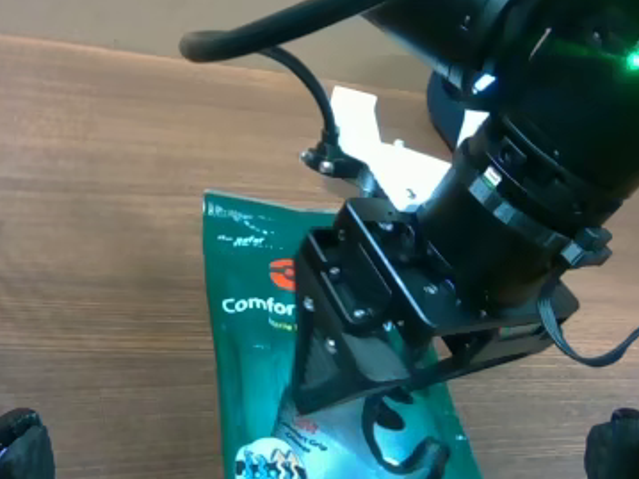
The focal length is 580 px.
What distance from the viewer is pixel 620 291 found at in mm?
445

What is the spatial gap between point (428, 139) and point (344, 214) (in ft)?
1.208

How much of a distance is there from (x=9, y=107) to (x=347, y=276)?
0.362 meters

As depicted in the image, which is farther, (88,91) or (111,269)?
(88,91)

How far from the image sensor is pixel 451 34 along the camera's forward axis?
188 mm

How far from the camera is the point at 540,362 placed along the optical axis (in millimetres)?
364

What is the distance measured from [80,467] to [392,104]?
0.476 meters

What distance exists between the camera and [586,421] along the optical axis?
0.335 meters

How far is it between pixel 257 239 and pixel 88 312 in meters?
0.105

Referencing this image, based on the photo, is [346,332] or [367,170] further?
[367,170]

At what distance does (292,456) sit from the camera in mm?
253

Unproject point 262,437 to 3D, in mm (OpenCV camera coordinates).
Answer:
(-25, 88, 257)

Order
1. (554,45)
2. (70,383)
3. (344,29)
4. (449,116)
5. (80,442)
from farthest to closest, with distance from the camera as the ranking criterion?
(344,29) → (449,116) → (70,383) → (80,442) → (554,45)

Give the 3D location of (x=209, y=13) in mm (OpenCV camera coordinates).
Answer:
(-109, -223, 569)

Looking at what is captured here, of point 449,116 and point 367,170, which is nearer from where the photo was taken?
point 367,170

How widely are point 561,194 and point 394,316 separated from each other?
0.070 metres

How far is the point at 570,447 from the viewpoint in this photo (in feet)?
1.041

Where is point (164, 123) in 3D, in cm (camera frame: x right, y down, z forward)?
(-12.9, -9.7, 48.4)

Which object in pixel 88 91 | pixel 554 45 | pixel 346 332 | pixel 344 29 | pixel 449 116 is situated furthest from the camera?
pixel 344 29

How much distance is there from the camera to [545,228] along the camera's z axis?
0.642ft

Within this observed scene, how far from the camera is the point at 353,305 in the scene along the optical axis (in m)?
0.216

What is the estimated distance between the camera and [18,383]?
10.81 inches
